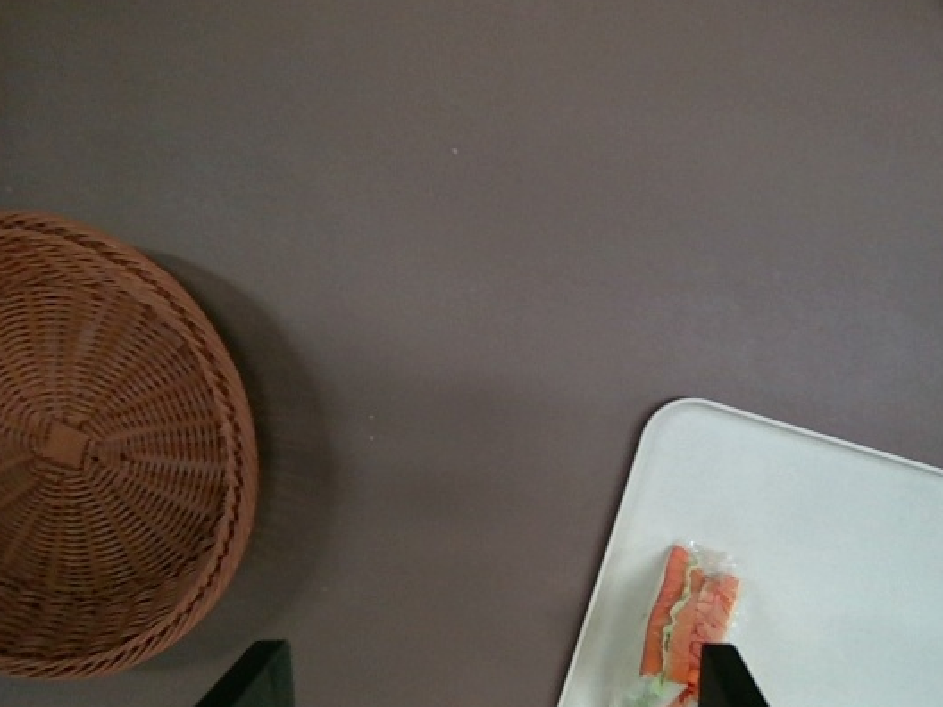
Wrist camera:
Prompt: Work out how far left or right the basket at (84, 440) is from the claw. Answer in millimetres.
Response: Left by 299 mm

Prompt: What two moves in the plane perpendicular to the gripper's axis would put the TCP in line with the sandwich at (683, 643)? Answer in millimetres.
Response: Right by 88 mm / down by 108 mm

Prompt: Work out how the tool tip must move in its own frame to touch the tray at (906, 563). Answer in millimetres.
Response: Right by 253 mm / down by 88 mm / forward by 291 mm

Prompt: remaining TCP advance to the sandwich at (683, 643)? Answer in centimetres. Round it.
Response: 22 cm

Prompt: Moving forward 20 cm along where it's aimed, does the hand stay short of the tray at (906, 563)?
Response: Yes

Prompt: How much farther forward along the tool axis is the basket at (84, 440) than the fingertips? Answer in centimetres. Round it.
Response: 30 cm

